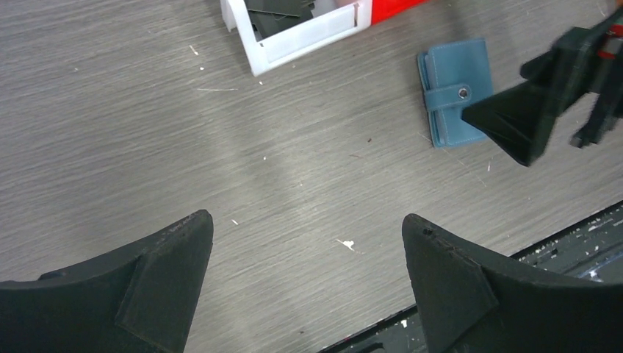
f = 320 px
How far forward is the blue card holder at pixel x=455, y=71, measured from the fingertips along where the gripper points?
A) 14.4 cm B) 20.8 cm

B

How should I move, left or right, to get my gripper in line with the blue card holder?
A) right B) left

A

